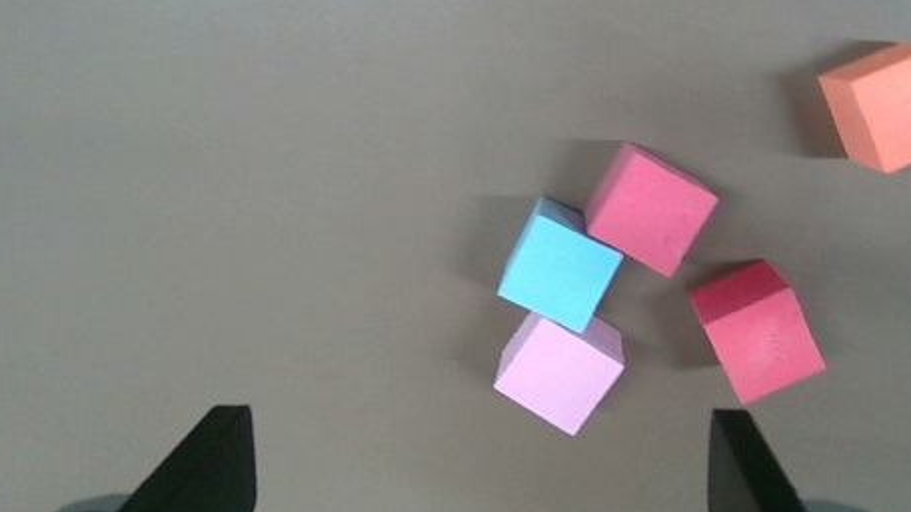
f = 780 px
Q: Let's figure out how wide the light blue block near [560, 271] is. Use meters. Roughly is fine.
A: Just about 0.06m.
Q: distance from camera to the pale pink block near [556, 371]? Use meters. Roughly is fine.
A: The depth is 0.50m.
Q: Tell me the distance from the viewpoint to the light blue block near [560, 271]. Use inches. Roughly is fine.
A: The light blue block near [560, 271] sits about 19in away.
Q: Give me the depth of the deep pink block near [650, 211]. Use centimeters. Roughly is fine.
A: Roughly 48cm.
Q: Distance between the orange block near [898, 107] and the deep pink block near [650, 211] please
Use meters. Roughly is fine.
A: The distance is about 0.16m.
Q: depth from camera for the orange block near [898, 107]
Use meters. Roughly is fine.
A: Around 0.47m.
